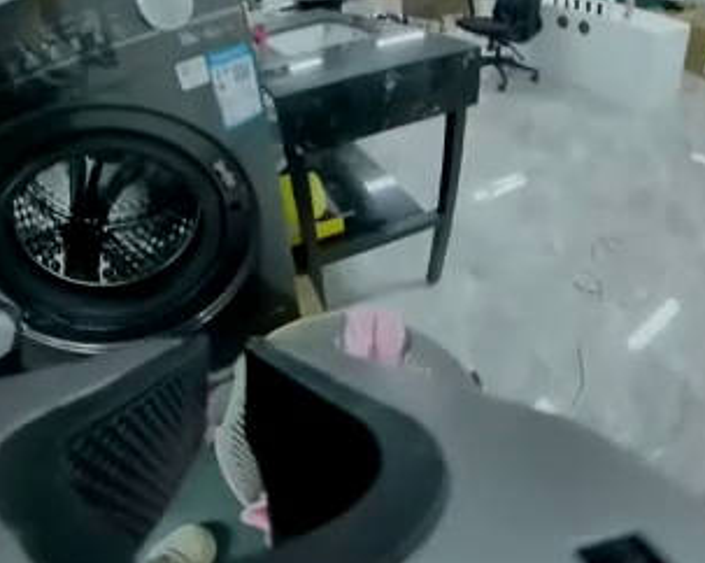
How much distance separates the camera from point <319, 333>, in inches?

Point <319, 333> is at a depth of 23.9 inches.

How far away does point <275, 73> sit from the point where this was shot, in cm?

The camera sees point <275, 73> at a depth of 65.1 centimetres.

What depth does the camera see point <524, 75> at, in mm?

The camera is separated from point <524, 75> by 2582 millimetres.

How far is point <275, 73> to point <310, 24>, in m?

The 3D distance between point <275, 73> and point <310, 24> comes to 0.575 metres.

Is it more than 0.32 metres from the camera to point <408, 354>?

yes

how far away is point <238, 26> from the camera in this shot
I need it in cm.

From the viewpoint of this photo, point <238, 26> is 34.0 centimetres away.

